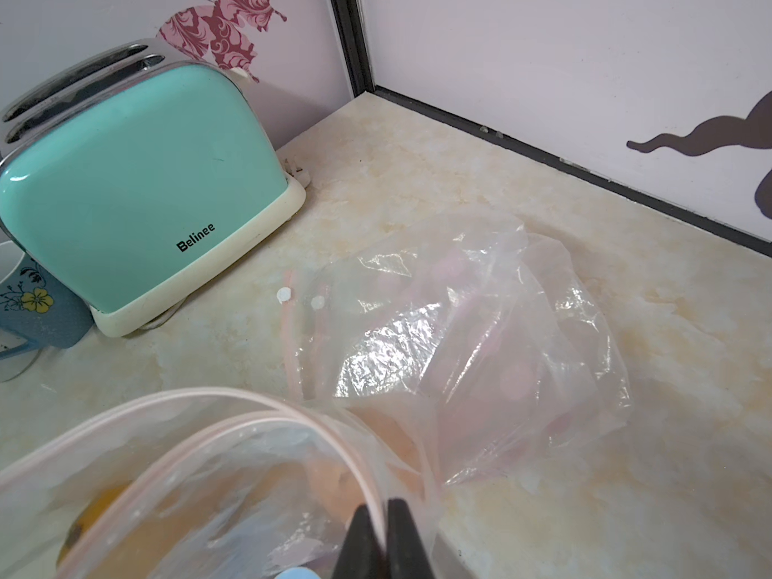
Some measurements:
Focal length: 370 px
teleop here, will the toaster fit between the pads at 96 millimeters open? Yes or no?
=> no
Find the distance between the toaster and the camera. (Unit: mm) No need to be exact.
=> approx. 353 millimeters
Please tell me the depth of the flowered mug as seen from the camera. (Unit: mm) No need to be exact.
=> approx. 367 millimeters
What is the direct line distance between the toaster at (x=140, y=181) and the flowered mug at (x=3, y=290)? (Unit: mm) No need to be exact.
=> approx. 174 millimeters
